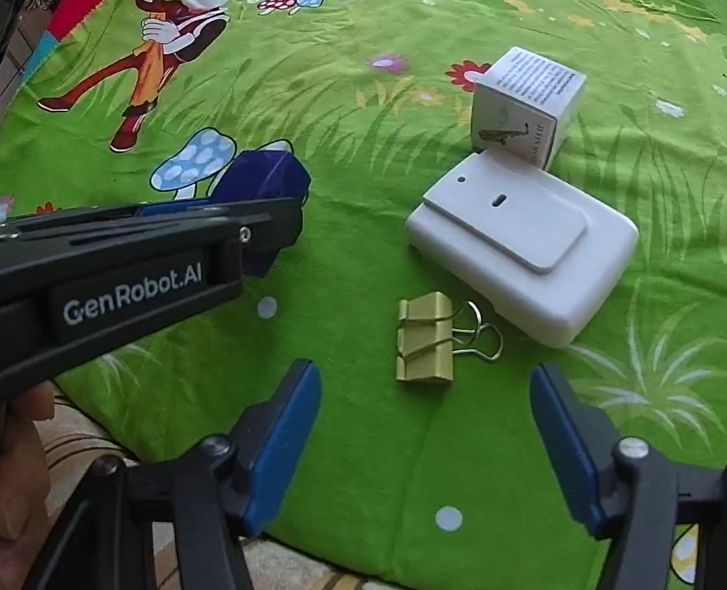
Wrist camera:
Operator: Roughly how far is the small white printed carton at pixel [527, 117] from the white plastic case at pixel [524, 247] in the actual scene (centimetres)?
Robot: 5.8 cm.
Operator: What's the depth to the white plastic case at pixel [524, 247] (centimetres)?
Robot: 13.9 cm.
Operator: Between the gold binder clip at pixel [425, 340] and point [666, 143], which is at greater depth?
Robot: Point [666, 143].
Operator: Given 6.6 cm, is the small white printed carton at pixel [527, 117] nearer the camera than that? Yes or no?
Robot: No.
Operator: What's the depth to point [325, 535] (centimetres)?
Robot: 13.8 cm.
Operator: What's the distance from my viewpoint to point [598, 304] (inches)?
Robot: 5.2 in.
